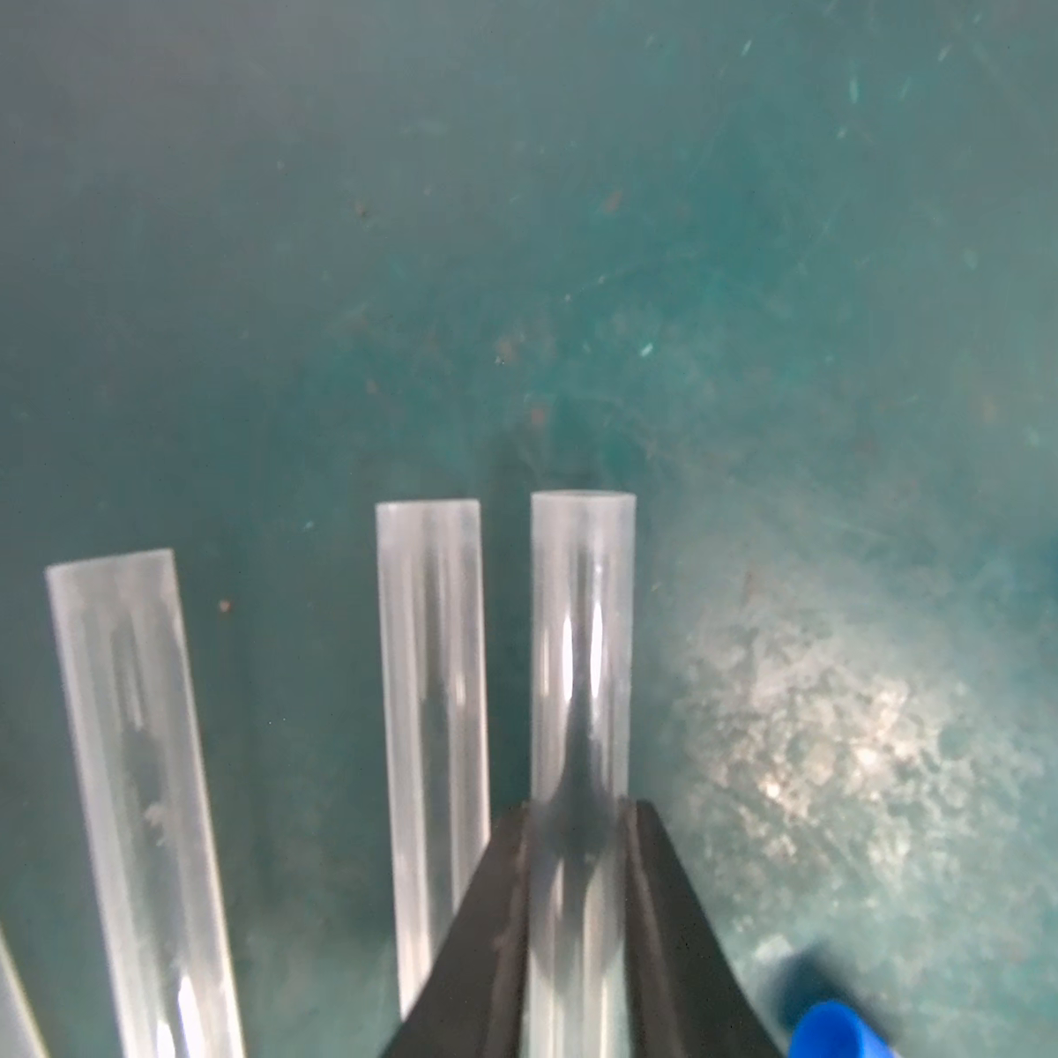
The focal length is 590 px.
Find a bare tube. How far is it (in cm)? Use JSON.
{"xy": [425, 534], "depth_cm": 9.2}
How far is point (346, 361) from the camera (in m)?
0.09
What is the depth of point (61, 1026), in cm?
9.5
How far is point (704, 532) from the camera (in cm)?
9.4
